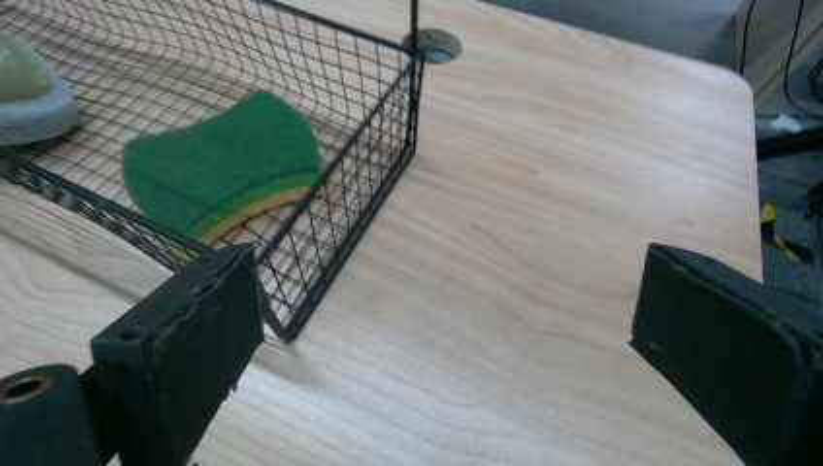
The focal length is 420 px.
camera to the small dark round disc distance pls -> 34.7 centimetres
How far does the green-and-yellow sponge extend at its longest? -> 9.6 centimetres
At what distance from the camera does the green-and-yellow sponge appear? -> 22.3 centimetres
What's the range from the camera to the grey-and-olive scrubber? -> 23.9 centimetres
